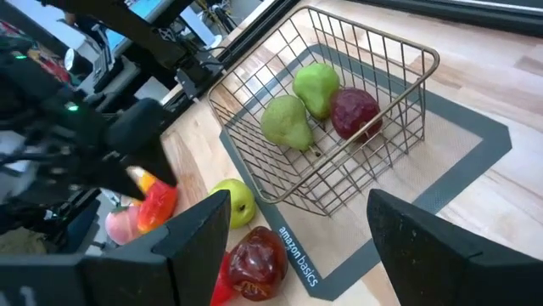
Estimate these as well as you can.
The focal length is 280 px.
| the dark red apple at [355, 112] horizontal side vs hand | Right. |
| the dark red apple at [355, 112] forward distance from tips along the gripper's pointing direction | 26 cm. |
